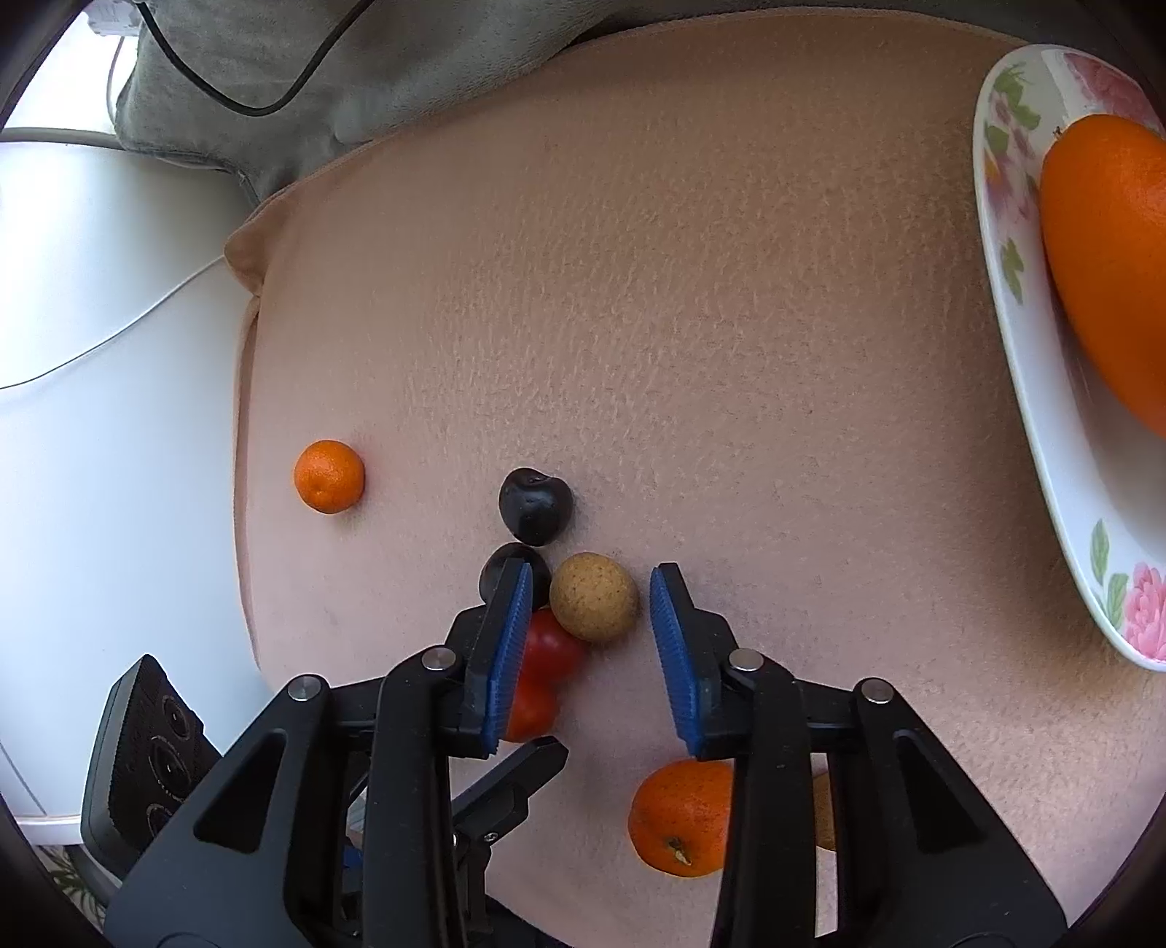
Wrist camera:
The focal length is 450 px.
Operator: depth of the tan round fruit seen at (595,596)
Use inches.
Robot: 4.6 inches.
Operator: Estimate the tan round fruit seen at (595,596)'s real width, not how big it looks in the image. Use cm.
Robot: 2.8 centimeters.
